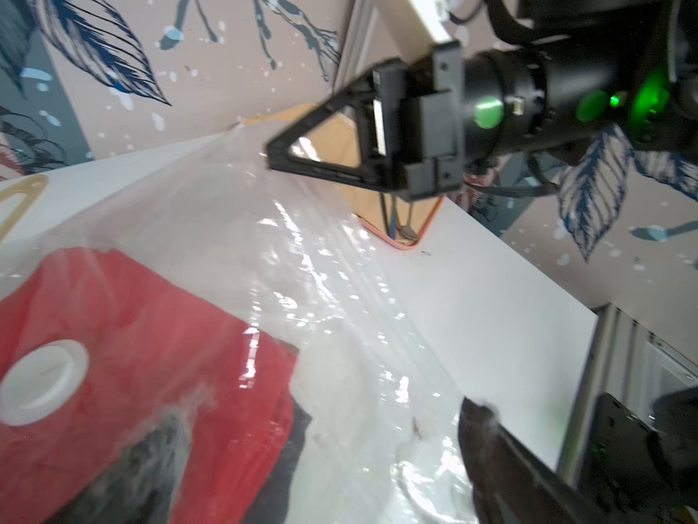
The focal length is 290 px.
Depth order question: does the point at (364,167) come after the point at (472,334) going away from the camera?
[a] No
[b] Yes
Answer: [a] No
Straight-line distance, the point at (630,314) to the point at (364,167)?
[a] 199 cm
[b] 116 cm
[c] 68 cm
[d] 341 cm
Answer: [c] 68 cm
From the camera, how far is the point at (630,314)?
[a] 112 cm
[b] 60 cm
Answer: [b] 60 cm
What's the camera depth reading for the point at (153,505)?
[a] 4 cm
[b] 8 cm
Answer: [b] 8 cm
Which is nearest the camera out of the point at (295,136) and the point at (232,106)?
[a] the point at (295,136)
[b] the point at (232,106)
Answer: [a] the point at (295,136)
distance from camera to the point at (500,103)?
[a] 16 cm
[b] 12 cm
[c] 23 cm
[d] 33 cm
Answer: [a] 16 cm
